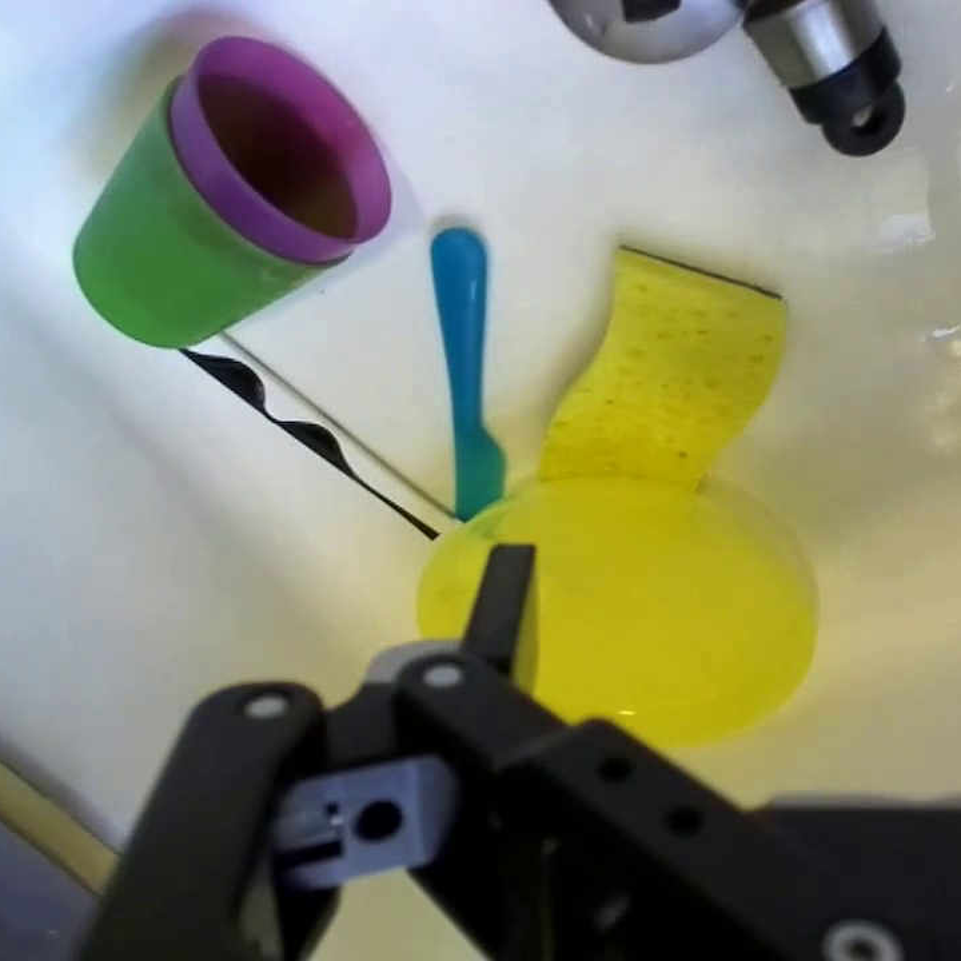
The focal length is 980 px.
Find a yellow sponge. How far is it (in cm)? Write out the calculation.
Pixel: (670, 366)
Edge pixels: (588, 361), (748, 421)
Size in the image = sqrt((748 - 588)^2 + (421 - 361)^2) = 171 px
Actual size ≈ 6.9 cm
Distance = focal length * actual size / size in the image = 980 * 6.9 / 171 = 39.5 cm
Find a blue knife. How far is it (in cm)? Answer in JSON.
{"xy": [462, 362], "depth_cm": 41.5}
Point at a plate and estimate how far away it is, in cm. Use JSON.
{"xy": [670, 615], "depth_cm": 46.6}
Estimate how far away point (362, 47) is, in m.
0.344
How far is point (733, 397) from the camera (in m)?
0.392
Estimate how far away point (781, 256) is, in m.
0.379
